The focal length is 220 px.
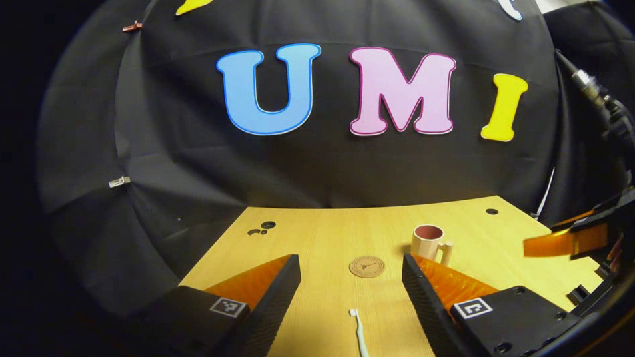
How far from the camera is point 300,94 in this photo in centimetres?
57.2

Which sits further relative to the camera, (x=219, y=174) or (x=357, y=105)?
(x=219, y=174)

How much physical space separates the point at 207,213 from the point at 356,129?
64.9cm

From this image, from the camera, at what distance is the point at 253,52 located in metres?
0.510

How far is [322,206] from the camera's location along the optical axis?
783 mm

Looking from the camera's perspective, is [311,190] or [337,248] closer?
[337,248]

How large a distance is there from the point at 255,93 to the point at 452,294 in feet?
2.168

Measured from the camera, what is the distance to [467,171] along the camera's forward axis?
2.118 ft

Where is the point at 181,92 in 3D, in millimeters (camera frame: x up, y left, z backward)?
(311, 481, -567)

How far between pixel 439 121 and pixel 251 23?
0.694m

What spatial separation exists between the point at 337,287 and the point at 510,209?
745mm

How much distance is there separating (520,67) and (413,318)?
95.0 centimetres

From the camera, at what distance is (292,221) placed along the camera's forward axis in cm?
71.9

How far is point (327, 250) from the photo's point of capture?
1.833ft

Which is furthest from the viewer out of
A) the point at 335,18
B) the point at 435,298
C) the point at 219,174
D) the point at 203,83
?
the point at 219,174

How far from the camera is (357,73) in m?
0.530

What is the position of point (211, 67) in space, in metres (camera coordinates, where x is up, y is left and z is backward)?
(0.381, 0.355, -0.530)

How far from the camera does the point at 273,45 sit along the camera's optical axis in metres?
0.500

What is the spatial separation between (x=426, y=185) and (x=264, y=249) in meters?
0.592

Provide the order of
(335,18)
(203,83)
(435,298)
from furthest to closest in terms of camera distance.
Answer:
(203,83), (335,18), (435,298)

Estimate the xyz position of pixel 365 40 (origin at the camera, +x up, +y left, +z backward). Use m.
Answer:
(0.443, -0.118, -0.475)

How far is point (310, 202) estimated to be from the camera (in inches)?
30.42

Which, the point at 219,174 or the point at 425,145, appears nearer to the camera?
the point at 425,145
